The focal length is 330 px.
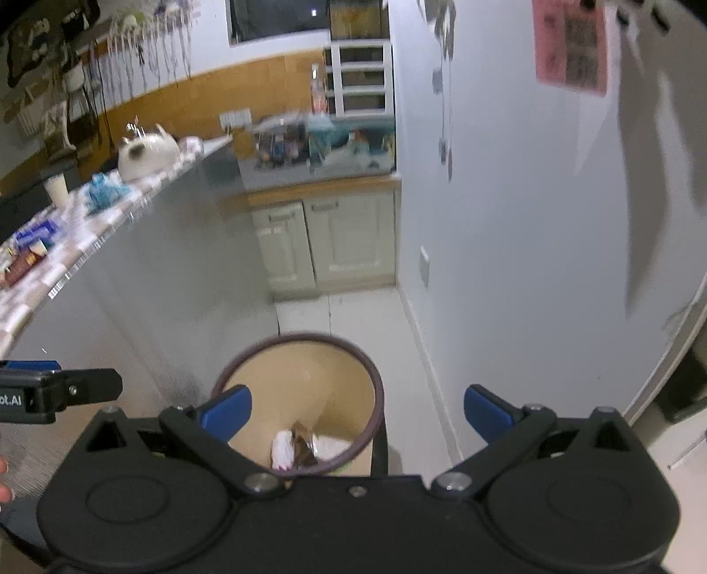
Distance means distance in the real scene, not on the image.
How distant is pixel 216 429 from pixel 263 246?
1240mm

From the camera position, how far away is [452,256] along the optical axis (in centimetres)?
74.3

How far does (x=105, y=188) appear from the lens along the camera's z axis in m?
0.448

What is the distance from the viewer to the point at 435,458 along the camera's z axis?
0.854 meters

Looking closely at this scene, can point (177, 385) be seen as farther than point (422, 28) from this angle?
No

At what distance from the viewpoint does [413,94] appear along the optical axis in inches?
31.07

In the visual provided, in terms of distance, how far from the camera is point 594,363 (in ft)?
0.941

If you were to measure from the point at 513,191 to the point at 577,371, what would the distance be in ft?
0.871

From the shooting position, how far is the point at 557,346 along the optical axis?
1.182 feet

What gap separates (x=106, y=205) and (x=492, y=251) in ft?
2.377

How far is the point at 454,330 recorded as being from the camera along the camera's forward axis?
31.26 inches

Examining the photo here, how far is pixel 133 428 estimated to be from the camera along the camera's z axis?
6.6 centimetres

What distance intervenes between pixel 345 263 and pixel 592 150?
46.54 inches

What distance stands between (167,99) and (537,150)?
1.822 meters

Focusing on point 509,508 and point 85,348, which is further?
point 85,348

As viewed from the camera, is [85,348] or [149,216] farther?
[149,216]

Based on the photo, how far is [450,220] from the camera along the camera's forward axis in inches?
28.17

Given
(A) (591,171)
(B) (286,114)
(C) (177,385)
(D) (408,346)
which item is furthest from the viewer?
(B) (286,114)

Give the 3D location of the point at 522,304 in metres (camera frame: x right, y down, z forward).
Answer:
(0.239, -0.003, 0.446)

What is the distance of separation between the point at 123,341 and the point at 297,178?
0.959 meters

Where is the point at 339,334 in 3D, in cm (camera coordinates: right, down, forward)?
(-8.7, 10.8, 128.0)

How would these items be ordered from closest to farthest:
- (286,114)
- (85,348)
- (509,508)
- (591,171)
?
(509,508) → (591,171) → (85,348) → (286,114)

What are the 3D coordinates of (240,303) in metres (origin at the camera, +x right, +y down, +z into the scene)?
(-0.349, -0.008, 0.909)
